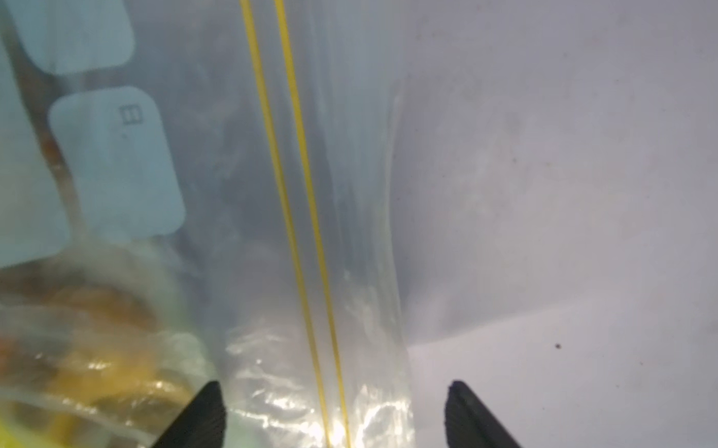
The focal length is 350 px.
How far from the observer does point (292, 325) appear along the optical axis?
109 mm

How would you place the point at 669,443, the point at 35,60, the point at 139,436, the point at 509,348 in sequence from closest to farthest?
1. the point at 35,60
2. the point at 139,436
3. the point at 509,348
4. the point at 669,443

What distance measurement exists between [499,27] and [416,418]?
0.125m

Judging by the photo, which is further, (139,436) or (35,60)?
(139,436)

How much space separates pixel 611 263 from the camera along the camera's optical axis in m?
0.108

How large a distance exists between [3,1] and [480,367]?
159mm

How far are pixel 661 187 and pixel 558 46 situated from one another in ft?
0.158

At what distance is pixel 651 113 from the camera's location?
8.8cm

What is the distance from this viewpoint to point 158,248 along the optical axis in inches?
3.60

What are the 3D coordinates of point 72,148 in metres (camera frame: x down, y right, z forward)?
(-0.018, -0.071, 0.079)

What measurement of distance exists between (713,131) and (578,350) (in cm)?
7.0

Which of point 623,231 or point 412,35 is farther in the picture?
point 623,231

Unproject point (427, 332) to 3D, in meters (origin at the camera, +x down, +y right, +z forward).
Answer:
(0.033, 0.022, 0.117)

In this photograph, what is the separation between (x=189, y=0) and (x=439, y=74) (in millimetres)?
56

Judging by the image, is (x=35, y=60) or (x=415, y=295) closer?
(x=35, y=60)

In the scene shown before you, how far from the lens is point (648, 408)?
14.1cm

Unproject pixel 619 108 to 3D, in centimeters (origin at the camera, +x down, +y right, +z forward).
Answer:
(-2.6, 6.1, 8.6)

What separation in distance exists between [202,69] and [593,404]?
0.166 m

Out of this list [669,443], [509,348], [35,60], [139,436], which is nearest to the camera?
[35,60]

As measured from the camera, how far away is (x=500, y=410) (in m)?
0.138

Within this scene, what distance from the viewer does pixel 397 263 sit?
10.4cm

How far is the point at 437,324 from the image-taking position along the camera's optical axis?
116 millimetres

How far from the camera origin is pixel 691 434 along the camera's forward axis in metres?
0.150
